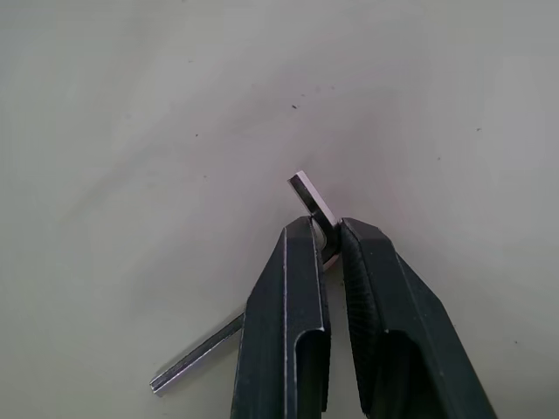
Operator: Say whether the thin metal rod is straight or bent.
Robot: Bent
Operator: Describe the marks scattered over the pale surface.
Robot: Small dark specks
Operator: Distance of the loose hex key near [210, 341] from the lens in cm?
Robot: around 10.0 centimetres
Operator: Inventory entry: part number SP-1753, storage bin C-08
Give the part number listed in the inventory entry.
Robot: SP-1753
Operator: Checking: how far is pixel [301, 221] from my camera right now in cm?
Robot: around 9.0 centimetres
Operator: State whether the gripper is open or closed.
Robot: Nearly closed
